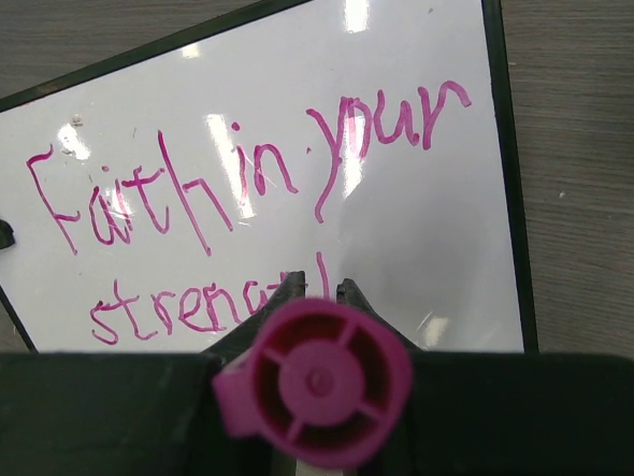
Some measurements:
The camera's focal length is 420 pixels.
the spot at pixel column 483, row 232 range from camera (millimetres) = 158
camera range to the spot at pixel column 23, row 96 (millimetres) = 199
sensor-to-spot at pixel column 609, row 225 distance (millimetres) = 219
